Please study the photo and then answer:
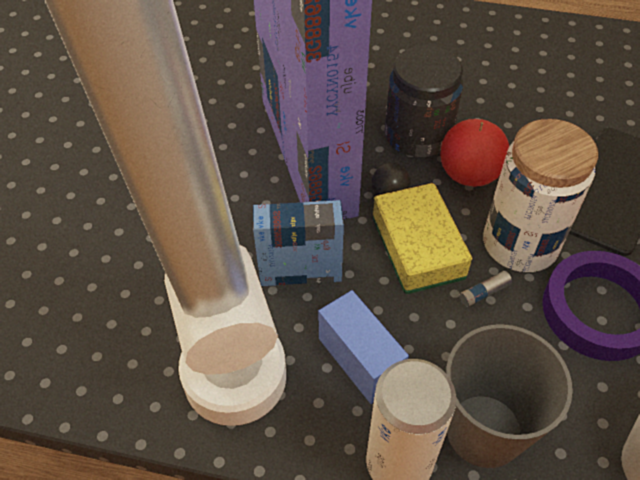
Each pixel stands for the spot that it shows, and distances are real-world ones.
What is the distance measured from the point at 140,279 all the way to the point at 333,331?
205 millimetres

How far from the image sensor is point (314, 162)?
645mm

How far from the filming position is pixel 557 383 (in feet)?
1.74

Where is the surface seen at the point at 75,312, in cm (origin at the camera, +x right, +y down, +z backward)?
(-22.6, 6.7, -66.4)

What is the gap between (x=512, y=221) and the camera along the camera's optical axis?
637mm

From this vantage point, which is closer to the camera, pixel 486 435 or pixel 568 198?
pixel 486 435

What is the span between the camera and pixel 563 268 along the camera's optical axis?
0.66 m

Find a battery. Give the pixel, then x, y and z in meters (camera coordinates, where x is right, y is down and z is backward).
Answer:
(485, 288), at (0.152, 0.045, -0.661)

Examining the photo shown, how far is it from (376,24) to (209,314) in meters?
0.56

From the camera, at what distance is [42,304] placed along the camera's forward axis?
26.36 inches

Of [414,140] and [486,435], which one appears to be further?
[414,140]

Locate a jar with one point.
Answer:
[422,100]

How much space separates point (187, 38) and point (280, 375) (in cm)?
49.5

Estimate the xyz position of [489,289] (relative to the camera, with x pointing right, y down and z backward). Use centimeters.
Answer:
(15.6, 4.6, -66.2)

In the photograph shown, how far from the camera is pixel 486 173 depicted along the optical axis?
0.71 m

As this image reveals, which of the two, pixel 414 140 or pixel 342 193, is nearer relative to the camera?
pixel 342 193

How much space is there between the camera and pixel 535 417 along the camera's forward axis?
1.847ft

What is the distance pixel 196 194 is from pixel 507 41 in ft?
2.05

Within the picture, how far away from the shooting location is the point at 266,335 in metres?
0.51
